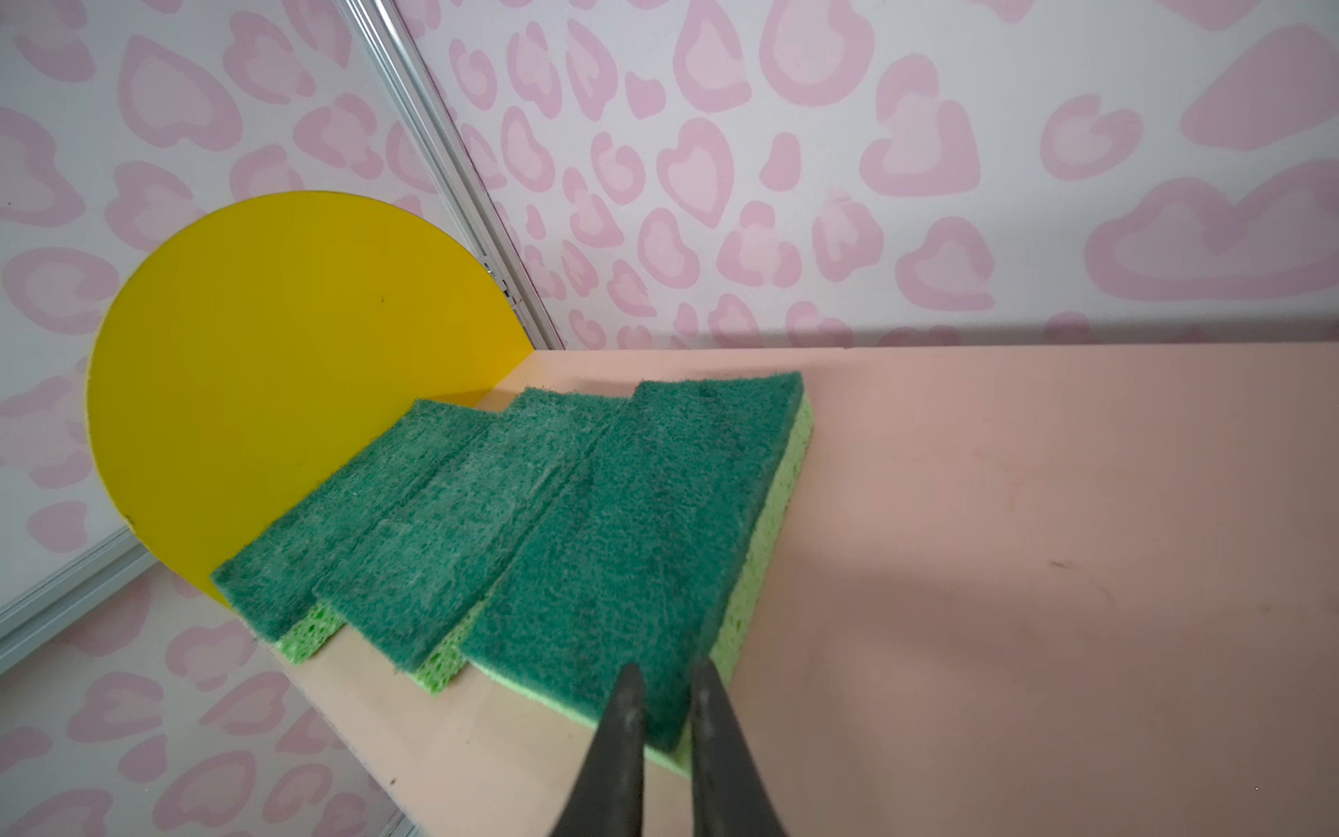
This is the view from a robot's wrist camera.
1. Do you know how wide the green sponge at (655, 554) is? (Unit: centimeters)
Roughly 6.9cm
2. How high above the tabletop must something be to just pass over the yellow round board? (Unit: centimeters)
Roughly 12.5cm
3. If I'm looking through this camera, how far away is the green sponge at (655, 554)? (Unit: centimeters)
Roughly 12.6cm
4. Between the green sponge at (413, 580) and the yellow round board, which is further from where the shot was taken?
The yellow round board
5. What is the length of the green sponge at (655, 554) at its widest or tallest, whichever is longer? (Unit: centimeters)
Roughly 11.3cm
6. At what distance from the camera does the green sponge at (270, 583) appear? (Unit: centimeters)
Roughly 18.1cm
